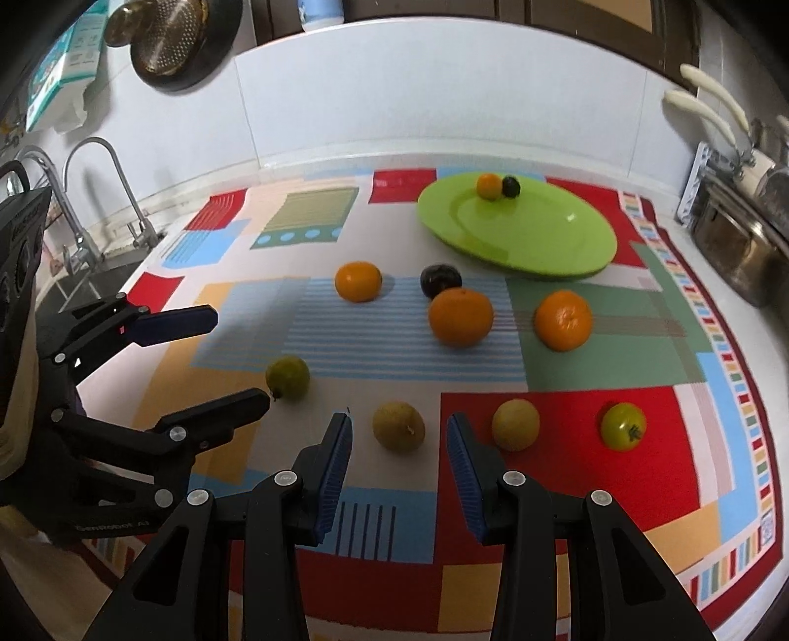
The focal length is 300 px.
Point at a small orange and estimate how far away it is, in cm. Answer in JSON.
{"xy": [562, 317], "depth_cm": 17.3}
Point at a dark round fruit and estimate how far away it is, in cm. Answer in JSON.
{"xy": [437, 279], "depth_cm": 21.3}
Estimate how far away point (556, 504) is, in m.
0.069
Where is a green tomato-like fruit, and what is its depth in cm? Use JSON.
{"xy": [623, 426], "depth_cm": 13.1}
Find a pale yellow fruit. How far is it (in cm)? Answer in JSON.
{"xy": [516, 419], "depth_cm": 14.2}
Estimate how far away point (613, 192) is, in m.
0.335
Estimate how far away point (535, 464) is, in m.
0.146
